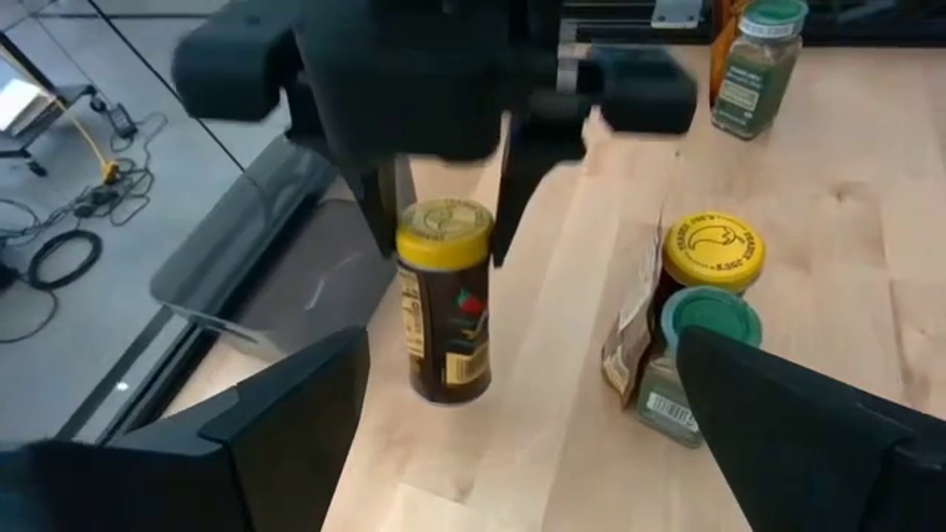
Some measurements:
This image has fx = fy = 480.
Query: Suppose the picture is reflected across a vertical line. Would the yellow lid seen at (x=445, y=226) then sit to the left or right of the green-lidded jar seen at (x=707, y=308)?
Result: right
Query: To make the yellow lid bump the green-lidded jar by a sideways shove, should the shove go rightward or leftward, as the camera sees it?
Result: rightward
Query: Sliding a ruler held flat across the picture from its bottom edge upward, which of the green-lidded jar or the yellow lid does the ruler reach first?
Result: the green-lidded jar
